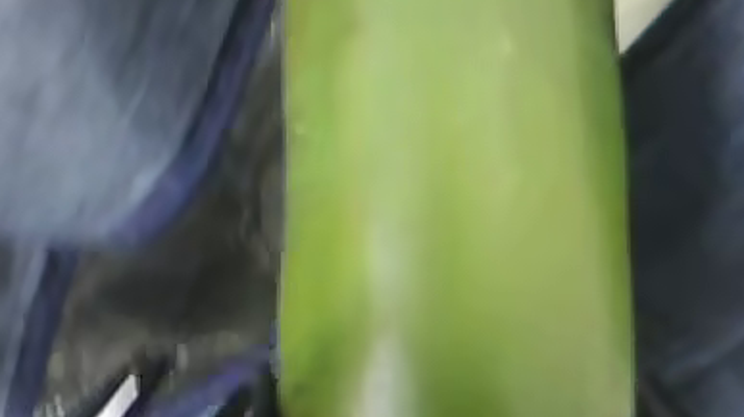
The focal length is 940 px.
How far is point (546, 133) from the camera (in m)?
0.09
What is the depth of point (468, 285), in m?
0.09
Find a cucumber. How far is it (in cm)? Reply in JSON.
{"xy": [454, 304], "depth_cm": 9.0}
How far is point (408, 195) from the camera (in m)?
0.09
